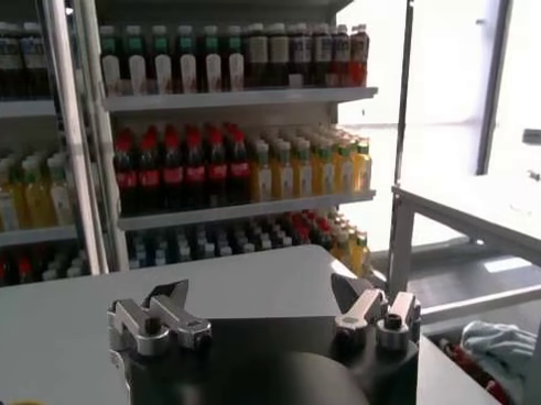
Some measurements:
1. distance from camera to pixel (38, 67), in m? Reply in plain English.
The scene depth at pixel (38, 67) is 0.97 m.
2. Is it pixel (75, 55) or pixel (187, 238) that's closer to the camera? Reply in plain English.
Comparing pixel (75, 55) with pixel (187, 238), the nearer to the camera is pixel (75, 55).
3. Give me the range from the camera to pixel (176, 117). Measure in m. Reply in plain English.
The distance between the camera and pixel (176, 117) comes out to 1.39 m.
4. what depth is pixel (359, 175) at
Measure in m. Reply in plain English.
The z-distance from the camera to pixel (359, 175) is 1.30 m.
